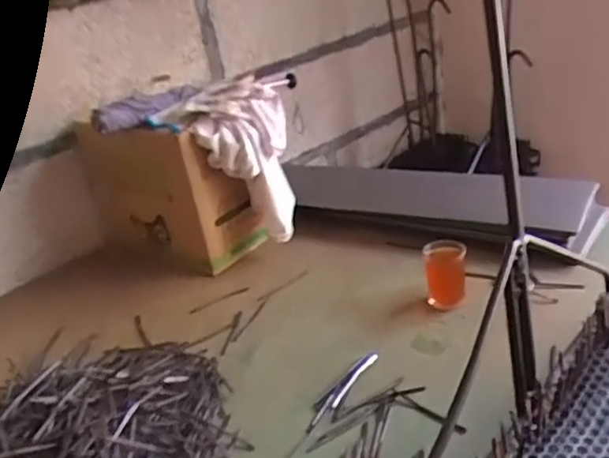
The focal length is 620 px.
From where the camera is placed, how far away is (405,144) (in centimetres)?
172.8

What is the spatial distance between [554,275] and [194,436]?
0.509 metres

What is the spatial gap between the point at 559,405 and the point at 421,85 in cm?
141.2

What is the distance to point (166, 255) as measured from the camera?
1.063m

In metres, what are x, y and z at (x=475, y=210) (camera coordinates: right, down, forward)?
(0.311, -0.034, 1.133)

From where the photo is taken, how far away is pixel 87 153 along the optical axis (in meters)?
1.099

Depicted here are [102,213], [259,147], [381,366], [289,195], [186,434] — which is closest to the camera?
[186,434]

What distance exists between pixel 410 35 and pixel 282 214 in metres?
0.786

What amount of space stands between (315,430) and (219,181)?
0.460 m

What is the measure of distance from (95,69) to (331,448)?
76.2 cm

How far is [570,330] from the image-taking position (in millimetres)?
784

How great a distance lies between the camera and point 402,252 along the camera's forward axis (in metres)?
1.003

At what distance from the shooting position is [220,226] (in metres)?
1.006

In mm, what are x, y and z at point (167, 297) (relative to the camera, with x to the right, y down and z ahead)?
(-215, 107, 977)

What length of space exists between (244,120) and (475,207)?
462 mm

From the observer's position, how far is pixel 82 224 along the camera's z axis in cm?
116.2

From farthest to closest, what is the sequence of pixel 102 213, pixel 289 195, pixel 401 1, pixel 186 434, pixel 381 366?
1. pixel 401 1
2. pixel 102 213
3. pixel 289 195
4. pixel 381 366
5. pixel 186 434

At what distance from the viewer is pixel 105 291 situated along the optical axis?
3.279 feet

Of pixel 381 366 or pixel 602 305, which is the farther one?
pixel 381 366

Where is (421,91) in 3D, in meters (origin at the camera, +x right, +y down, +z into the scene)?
(0.344, -0.401, 1.827)

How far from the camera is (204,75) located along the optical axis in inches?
55.90

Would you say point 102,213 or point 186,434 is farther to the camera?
point 102,213

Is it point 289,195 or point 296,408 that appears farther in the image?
point 289,195
